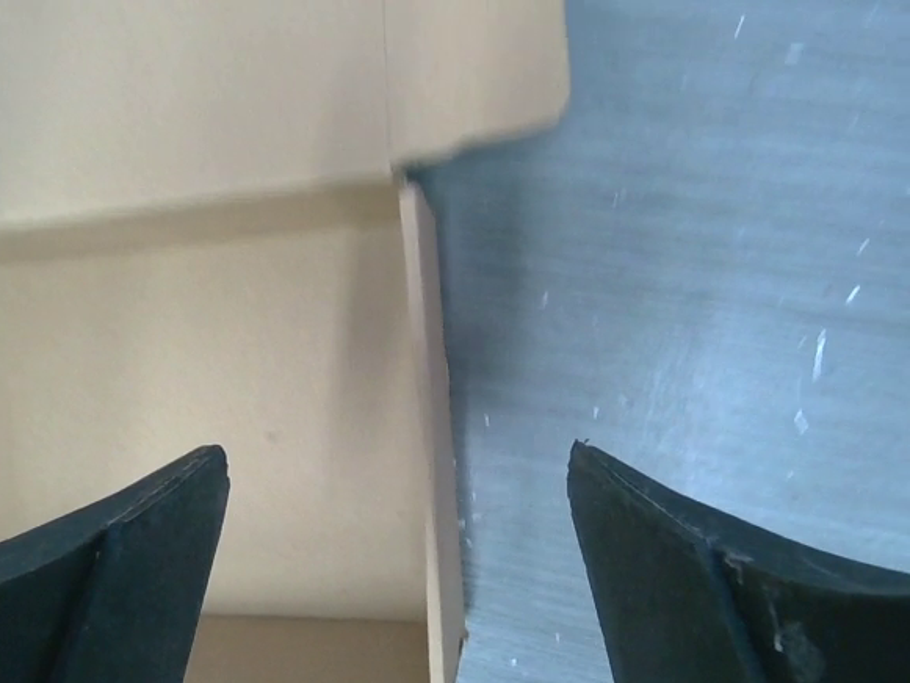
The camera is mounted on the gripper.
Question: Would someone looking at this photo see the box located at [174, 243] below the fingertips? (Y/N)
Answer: N

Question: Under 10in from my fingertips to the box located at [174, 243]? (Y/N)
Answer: Y

